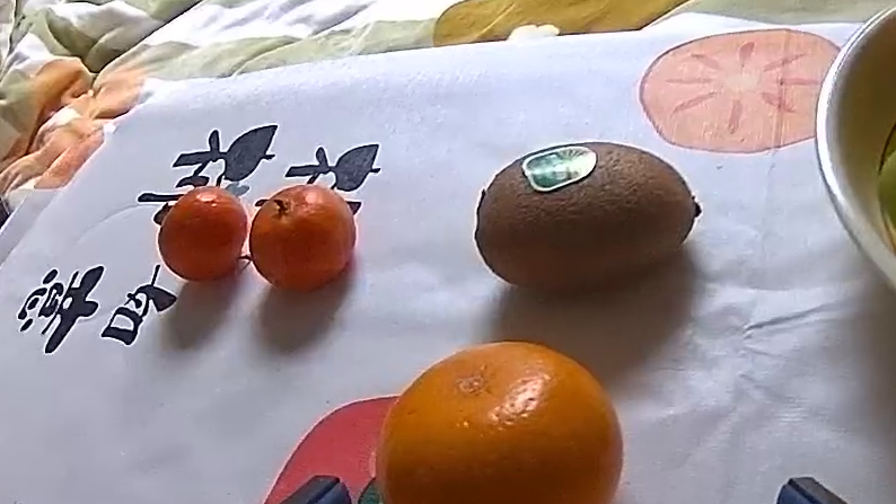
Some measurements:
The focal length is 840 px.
With y measured upward from the image's bottom edge, is the y of the large orange at (501, 451) greater than the y of the brown kiwi? Return JSON.
Answer: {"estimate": "no"}
In a coordinate system for this image where y increases upward, would the brown kiwi get a lower y value than the large orange at (501, 451)? Return JSON.
Answer: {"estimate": "no"}
